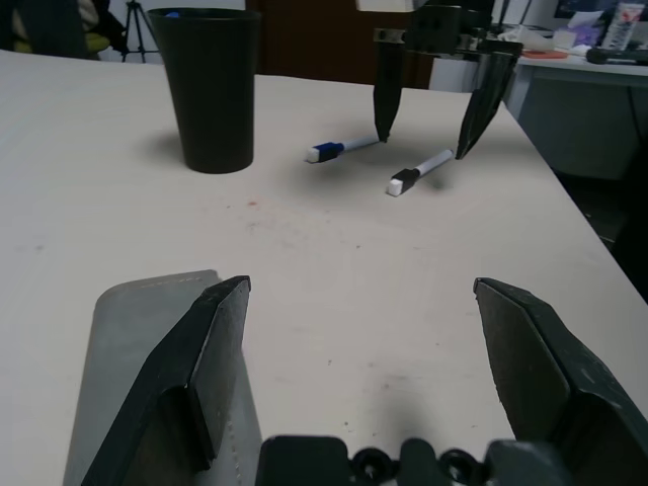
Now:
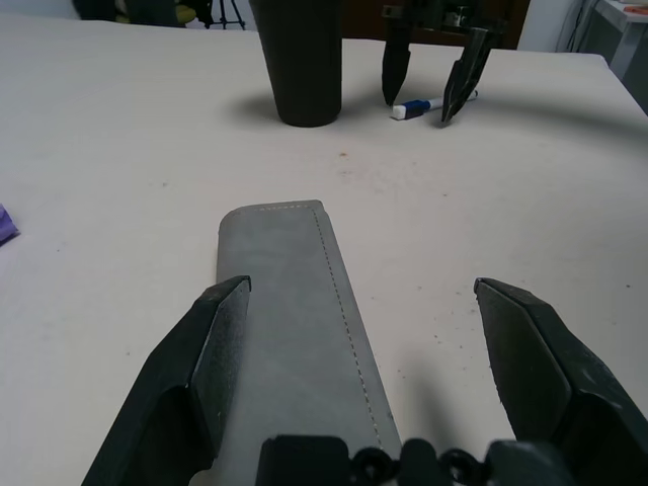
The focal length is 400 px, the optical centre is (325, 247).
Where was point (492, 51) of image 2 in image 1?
[404, 90]
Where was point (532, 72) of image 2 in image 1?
[441, 112]
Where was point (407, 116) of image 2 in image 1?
[321, 159]
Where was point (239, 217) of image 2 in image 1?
[116, 298]
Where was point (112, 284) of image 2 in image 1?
out of view
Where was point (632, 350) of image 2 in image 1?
hidden
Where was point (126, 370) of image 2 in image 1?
out of view
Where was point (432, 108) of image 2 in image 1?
[347, 150]
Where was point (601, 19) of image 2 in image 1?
hidden
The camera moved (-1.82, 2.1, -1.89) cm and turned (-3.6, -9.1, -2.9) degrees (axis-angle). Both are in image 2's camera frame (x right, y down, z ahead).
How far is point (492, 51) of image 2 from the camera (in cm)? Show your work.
Match in image 1: (404, 90)
Lens distortion: small
With the camera's turn undone = (404, 90) rotated by (3.6, 9.1, 2.9) degrees = (485, 58)
Parallax in x = 485 - 492 = -7 px, too small to triangulate
Depth ≈ 56.0 cm
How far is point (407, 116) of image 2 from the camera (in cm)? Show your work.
Match in image 1: (321, 159)
Lens distortion: small
With the camera's turn undone = (321, 159) rotated by (3.6, 9.1, 2.9) degrees = (391, 133)
Parallax in y = 133 - 116 = 17 px
Pixels from centre = 133 - 247 = -114 px
Depth = (focal length · move down - pixels from centre · move ahead) / parallax = (400 · 2.1 - (-114) · (-1.89)) / 17 = (840 - 215.46) / 17 = 624.54 / 17 = 36.7 cm
